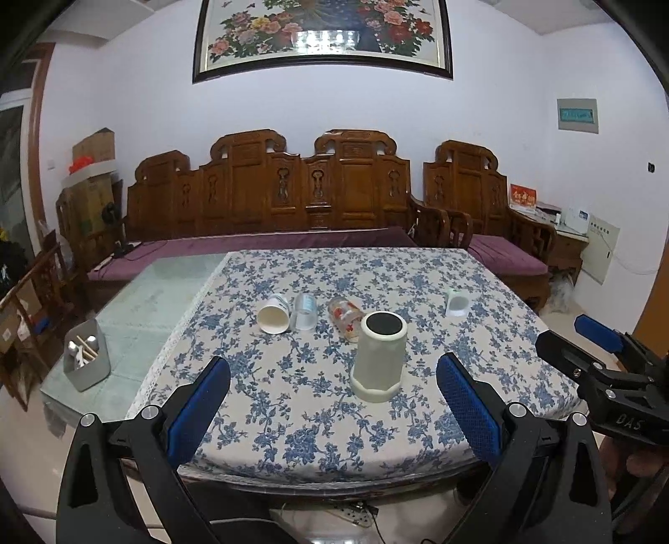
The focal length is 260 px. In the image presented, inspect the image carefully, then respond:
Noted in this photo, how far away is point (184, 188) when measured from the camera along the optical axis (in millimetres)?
1490

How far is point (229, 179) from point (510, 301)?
5.471 feet

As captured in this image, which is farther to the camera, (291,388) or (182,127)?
(182,127)

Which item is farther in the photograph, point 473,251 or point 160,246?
point 160,246

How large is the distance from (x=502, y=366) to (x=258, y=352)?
508mm

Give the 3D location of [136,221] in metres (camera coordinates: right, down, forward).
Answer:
(-1.545, -0.487, 1.521)

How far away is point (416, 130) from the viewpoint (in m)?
1.430

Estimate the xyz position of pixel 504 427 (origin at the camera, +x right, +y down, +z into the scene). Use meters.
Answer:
(0.056, 0.047, 0.062)

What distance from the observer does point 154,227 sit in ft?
5.079

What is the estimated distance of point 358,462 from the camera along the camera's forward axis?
297 millimetres

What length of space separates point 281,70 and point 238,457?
6.247 feet

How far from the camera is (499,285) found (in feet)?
2.427

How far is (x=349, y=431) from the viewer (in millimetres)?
343

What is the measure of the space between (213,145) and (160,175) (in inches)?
18.71

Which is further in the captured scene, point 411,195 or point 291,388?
point 411,195

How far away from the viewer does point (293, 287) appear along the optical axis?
0.728 metres

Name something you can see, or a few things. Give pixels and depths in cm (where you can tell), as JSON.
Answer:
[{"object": "tabletop", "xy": [293, 435], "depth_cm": 33.3}, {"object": "small pale cup", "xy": [457, 302], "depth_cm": 58.3}, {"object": "clear plastic cup", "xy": [305, 316]}]

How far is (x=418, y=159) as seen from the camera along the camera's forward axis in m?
1.519
